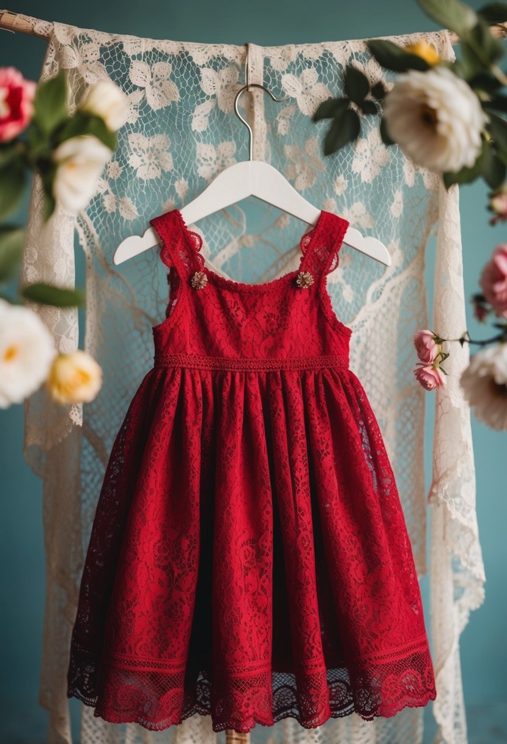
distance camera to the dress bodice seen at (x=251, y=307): 1250 millimeters.
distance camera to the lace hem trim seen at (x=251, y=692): 1136 millimeters.
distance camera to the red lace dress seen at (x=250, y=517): 1197 millimeters.
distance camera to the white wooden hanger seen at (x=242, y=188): 1253 millimeters.
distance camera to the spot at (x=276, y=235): 1345 millimeters.
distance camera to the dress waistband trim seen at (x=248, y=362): 1237 millimeters.
